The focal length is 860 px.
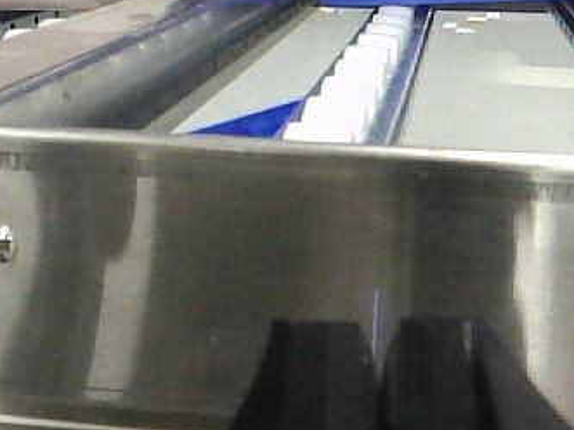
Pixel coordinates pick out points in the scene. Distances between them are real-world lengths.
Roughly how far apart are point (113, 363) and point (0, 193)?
4.3 centimetres

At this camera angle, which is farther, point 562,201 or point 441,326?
point 562,201

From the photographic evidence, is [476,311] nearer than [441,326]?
No

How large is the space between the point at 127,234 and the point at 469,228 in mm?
70

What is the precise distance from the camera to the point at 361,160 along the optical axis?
0.162m

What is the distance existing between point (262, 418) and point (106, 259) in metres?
0.098

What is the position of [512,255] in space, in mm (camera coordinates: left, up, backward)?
(-45, -8, -170)

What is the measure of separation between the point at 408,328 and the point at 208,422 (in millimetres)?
89

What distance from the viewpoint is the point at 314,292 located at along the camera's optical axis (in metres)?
0.161

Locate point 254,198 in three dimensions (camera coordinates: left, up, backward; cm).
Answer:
(0.7, 0.3, -17.8)

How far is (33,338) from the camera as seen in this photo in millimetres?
192

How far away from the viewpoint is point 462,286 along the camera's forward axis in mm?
158

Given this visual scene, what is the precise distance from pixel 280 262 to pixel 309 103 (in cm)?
14.0

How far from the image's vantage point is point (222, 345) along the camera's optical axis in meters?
0.188

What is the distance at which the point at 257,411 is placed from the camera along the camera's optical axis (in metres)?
0.094

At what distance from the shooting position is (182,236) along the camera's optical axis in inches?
6.97

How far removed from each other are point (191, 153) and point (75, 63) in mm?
130

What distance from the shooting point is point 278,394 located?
95mm

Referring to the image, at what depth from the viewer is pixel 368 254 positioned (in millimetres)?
174

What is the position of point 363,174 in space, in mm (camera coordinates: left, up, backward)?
(-15, 8, -165)
